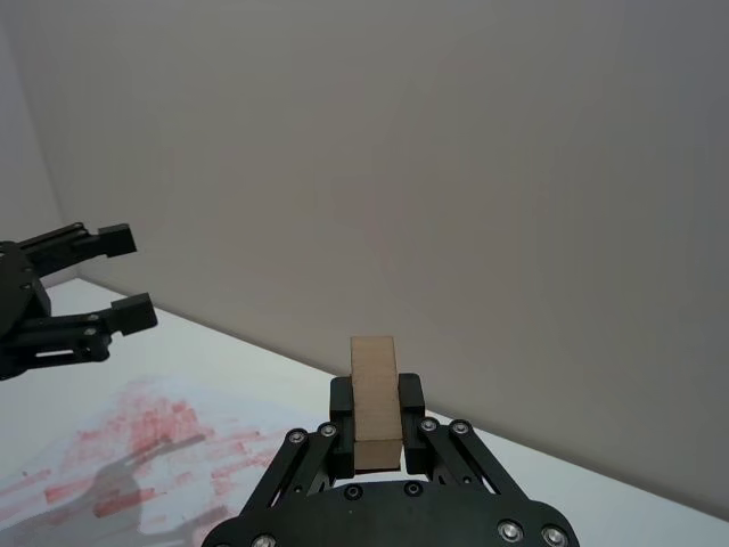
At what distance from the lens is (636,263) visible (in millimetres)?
292

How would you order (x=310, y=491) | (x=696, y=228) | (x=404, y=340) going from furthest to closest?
(x=404, y=340) → (x=696, y=228) → (x=310, y=491)

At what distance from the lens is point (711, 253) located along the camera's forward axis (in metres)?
0.267

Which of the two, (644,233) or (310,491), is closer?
(310,491)

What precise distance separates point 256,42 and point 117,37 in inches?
7.46

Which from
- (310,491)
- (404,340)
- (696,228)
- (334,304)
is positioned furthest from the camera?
(334,304)

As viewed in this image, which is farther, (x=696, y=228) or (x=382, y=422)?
(x=696, y=228)

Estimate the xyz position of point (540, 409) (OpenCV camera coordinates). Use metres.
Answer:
(0.149, 0.114, 0.376)

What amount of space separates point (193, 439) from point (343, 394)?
11.75 inches

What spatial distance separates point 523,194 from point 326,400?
0.269 meters

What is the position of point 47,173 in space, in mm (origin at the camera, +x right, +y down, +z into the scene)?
(-449, -143, 632)

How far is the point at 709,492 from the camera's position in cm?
32.9

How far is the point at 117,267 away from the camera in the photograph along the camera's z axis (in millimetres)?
649

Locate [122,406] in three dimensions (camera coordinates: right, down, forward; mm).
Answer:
(-236, 130, 437)

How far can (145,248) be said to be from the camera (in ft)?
1.942

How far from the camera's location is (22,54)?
0.558m

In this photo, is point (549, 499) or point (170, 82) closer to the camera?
point (549, 499)

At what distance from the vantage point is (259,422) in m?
0.419

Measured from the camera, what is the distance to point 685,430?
0.318m

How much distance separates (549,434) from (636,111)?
0.262 meters

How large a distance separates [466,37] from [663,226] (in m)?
0.173

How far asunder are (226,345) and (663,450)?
17.25 inches

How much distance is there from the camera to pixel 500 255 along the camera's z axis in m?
0.340
